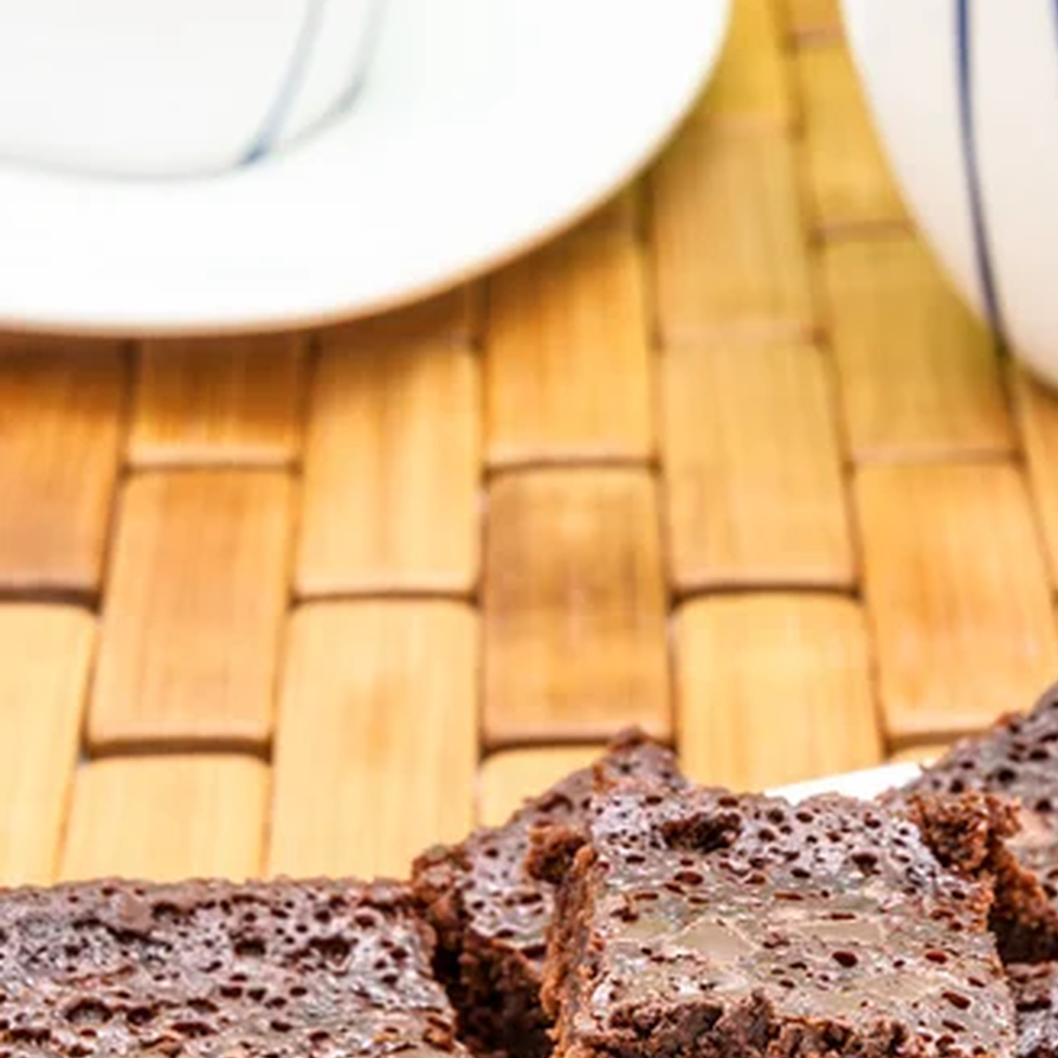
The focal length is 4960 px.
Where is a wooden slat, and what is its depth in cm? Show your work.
Location: (195, 611)
Edges: (166, 743), (224, 472)
Apparent size = sqrt((224 - 166)**2 + (743 - 472)**2) = 277 px
True size ~ 2.9 cm
Depth = focal length * true size / apparent size = 4960 * 2.9 / 277 = 51.9 cm
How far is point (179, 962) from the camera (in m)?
0.429
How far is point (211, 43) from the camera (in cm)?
55.0
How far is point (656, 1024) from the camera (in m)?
0.398
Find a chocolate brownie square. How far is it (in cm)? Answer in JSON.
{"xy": [791, 1014], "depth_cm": 39.7}
